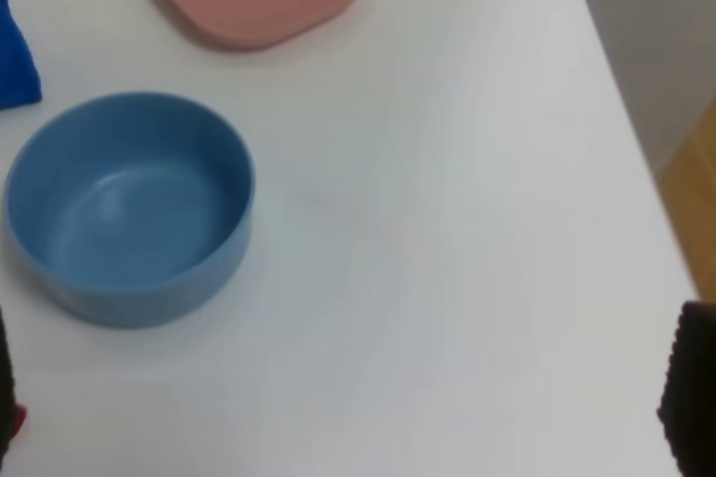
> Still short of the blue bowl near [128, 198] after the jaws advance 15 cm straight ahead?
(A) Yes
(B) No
A
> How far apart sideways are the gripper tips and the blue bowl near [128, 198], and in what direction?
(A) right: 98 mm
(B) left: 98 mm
B
